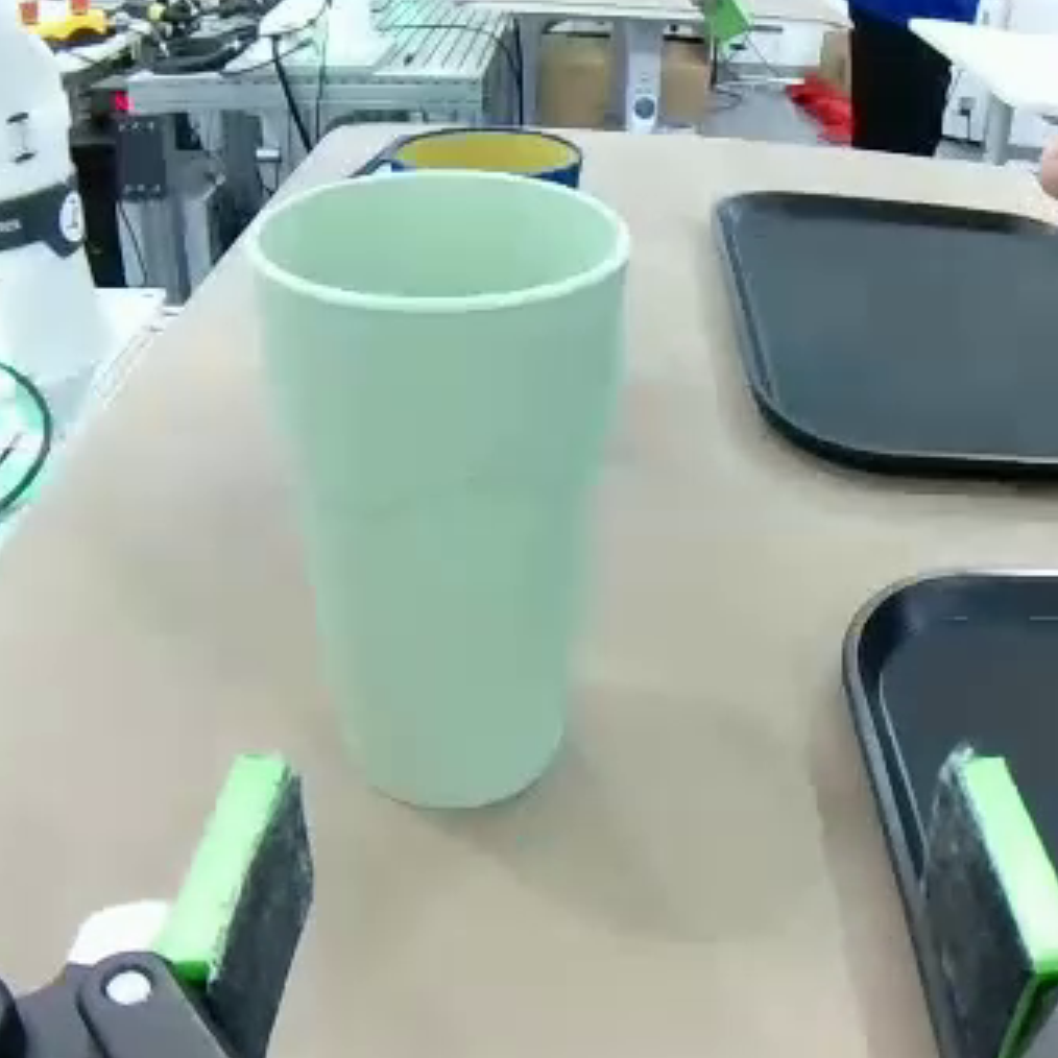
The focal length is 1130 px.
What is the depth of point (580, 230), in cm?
27.7
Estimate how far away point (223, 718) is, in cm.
33.0
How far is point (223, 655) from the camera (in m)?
0.354
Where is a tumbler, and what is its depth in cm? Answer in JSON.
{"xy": [446, 483], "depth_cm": 24.2}
